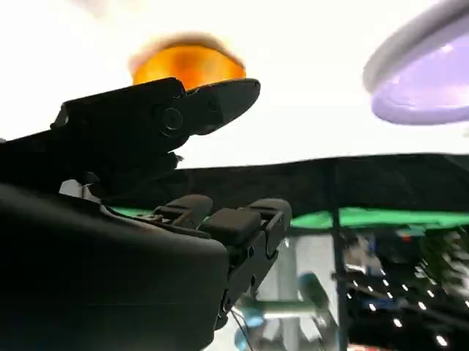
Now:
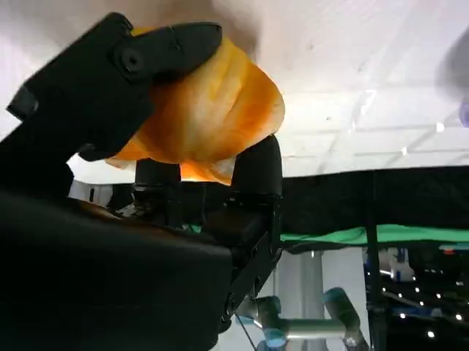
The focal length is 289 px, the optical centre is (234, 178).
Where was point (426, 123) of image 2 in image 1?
[360, 114]
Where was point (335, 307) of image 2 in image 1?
[307, 290]
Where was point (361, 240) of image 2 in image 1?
[327, 224]
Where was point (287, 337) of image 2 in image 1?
[264, 317]
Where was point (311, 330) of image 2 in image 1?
[286, 311]
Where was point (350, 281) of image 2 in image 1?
[321, 264]
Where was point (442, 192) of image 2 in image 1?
[392, 179]
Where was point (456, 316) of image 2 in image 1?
[419, 303]
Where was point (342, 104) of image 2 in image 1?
[300, 99]
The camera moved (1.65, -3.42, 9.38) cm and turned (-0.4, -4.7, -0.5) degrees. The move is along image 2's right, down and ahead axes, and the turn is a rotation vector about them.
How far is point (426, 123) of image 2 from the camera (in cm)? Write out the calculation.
Same point in image 1: (360, 114)
Lens distortion: small
Corrected for the turn = (360, 114) rotated by (0.4, 4.7, 0.5) degrees = (390, 110)
Disparity in x = 390 - 426 = -36 px
Pixels from centre = 390 - 234 = 156 px
Depth = (focal length * move right - pixels from centre * move ahead) / disparity = (289 * 1.65 - 156 * 9.38) / (-36) = (476.85 - 1463.28) / (-36) = -986.43 / (-36) = 27.4 cm
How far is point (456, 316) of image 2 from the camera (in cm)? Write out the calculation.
Same point in image 1: (419, 303)
Lens distortion: small
Corrected for the turn = (419, 303) rotated by (0.4, 4.7, 0.5) degrees = (453, 310)
Disparity in y = 310 - 316 = -6 px, too small to triangulate
Depth: about 389.0 cm
